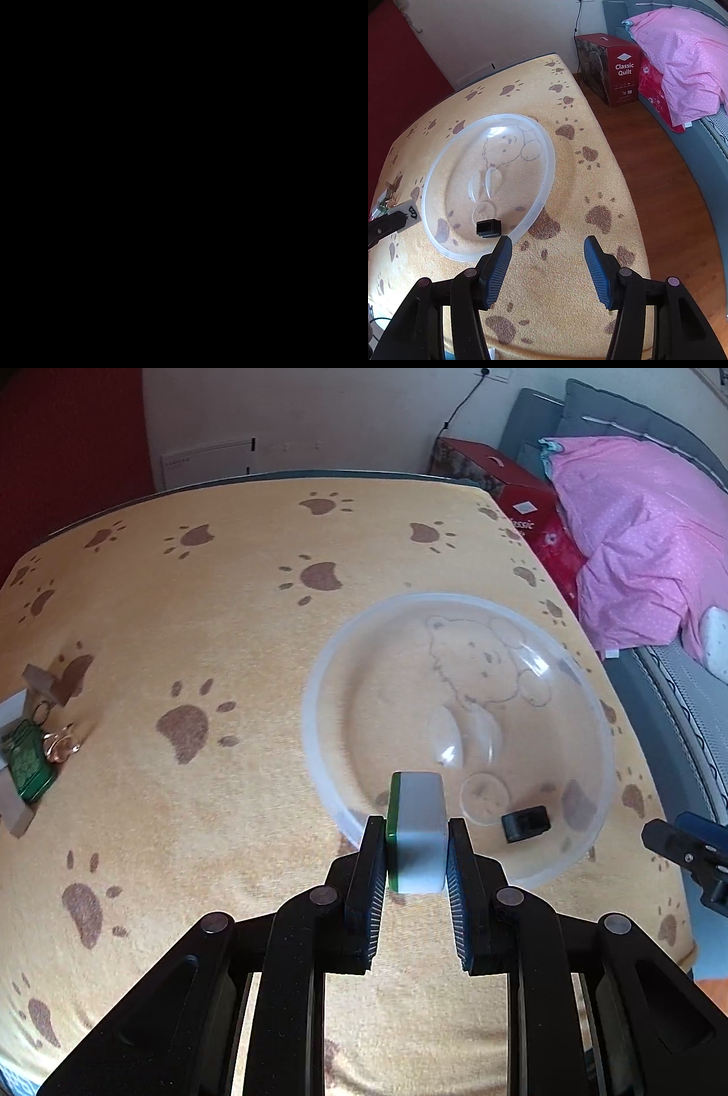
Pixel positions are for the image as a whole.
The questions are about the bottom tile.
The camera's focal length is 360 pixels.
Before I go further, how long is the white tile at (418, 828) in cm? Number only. 4.3
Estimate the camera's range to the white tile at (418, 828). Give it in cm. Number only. 10.7
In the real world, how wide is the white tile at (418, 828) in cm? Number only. 1.9
